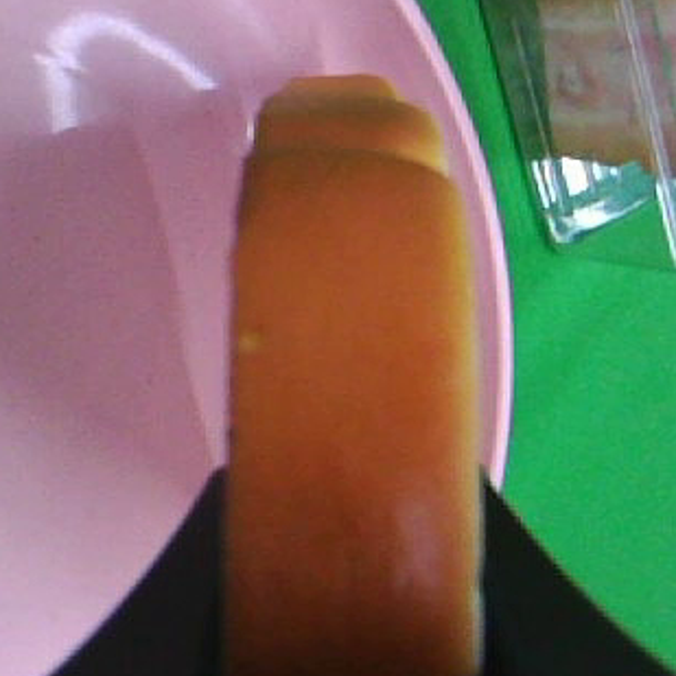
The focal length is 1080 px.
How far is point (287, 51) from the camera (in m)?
0.21
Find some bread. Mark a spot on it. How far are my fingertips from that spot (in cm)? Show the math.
Where the fingertips would meet: pixel (338, 542), depth ≈ 12.1 cm
Bread: pixel (351, 563), depth ≈ 7.6 cm
Forward = object depth − fingertip depth = 7.6 − 12.1 = -4.5 cm
Right of the fingertips ≈ 0.1 cm
Down from the fingertips ≈ -1.0 cm
Straight-line distance = √(forward² + right² + down²) = √((-4.5)² + 0.1² + (-1.0)²) = 4.6 cm
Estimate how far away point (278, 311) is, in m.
0.08
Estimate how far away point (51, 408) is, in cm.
19.4
